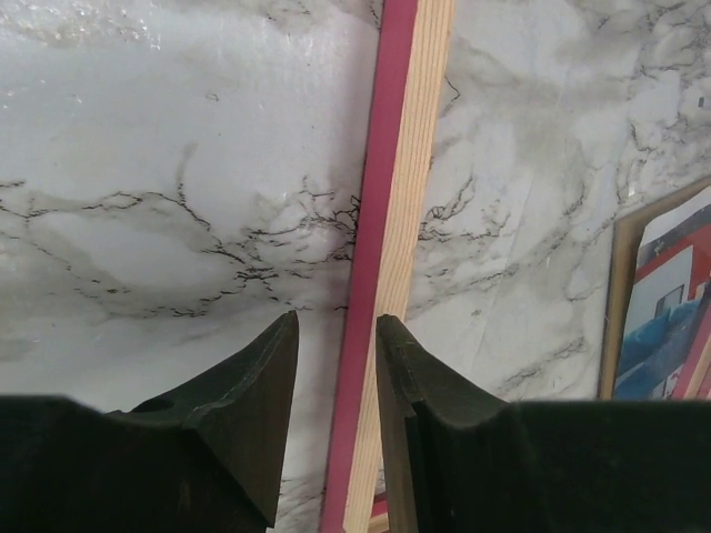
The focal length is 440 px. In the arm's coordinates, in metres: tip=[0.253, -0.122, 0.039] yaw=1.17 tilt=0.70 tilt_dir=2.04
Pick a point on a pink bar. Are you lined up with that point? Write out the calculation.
Pink bar: at (396, 61)
Spot straight below the gripper: (309, 298)
Gap right in the image ≈ 0.030 m
Gap up in the image ≈ 0.085 m
Image right, in the arm's axes = (cos(yaw), sin(yaw)) = (cos(1.17), sin(1.17)) = (0.390, 0.921)
Image up, in the arm's axes = (-sin(yaw), cos(yaw)) = (-0.921, 0.390)
Move = gap right · image right + gap up · image up = 0.030 · (0.390, 0.921) + 0.085 · (-0.921, 0.390) = (-0.067, 0.061) m
Goal = tip + move = (0.253, -0.122) + (-0.067, 0.061) = (0.186, -0.061) m
Distance to move = √((-0.067)² + 0.061²) = 0.091 m
Lined up (within 0.02 m)? 0.091 ≥ 0.02, so no
